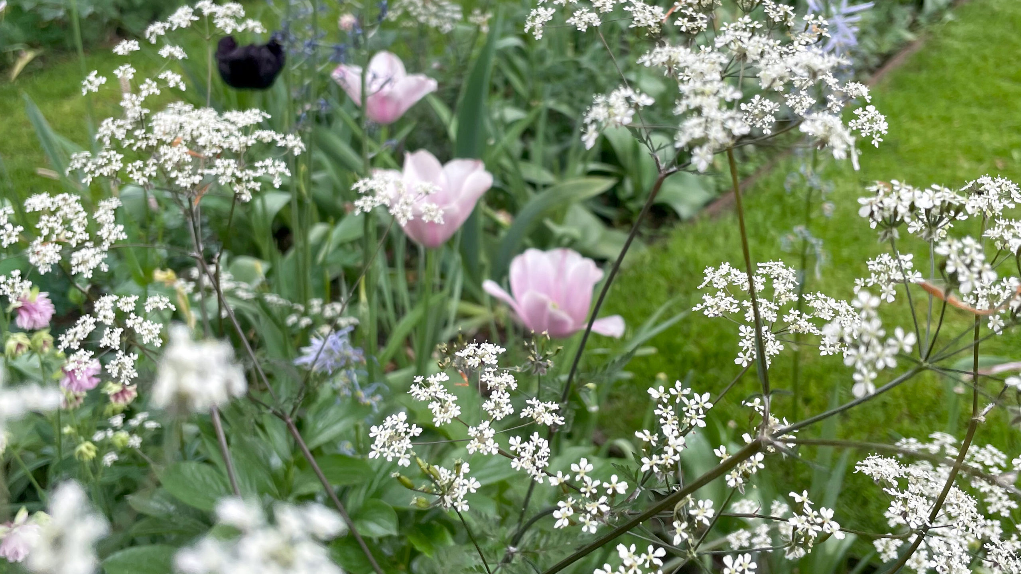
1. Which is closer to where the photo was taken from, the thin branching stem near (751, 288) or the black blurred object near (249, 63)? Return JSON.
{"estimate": "thin branching stem"}
